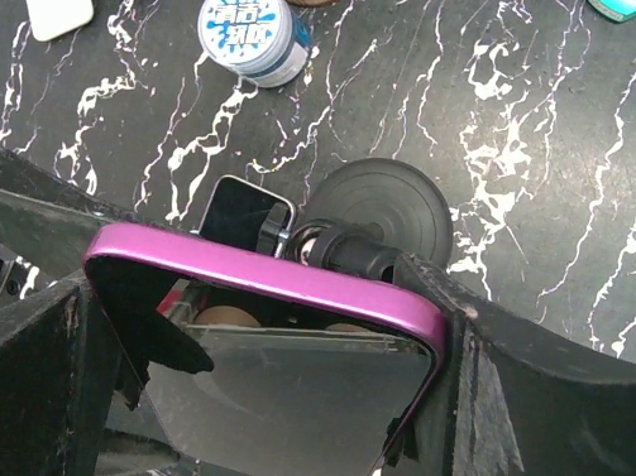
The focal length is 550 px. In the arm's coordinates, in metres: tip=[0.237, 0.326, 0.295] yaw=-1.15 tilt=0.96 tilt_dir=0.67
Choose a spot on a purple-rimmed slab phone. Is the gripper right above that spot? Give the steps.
Purple-rimmed slab phone: at (275, 370)
Spot straight below the gripper: (264, 263)
Offset right in the picture ~ 0.013 m
Offset up in the picture ~ -0.021 m
Picture right, in the arm's axes = (cos(yaw), sin(yaw)) = (cos(-1.15), sin(-1.15)) = (0.408, -0.913)
Picture up, in the arm's axes = (-sin(yaw), cos(yaw)) = (0.913, 0.408)
Move = offset right * picture right + offset up * picture up = 0.013 * (0.408, -0.913) + (-0.021) * (0.913, 0.408) = (-0.014, -0.020) m
Target = tip + move = (0.237, 0.326) + (-0.014, -0.020) = (0.223, 0.306) m
Distance to move = sqrt((-0.014)**2 + (-0.020)**2) = 0.024 m
Lined up (within 0.02 m)? 0.024 >= 0.02, so no
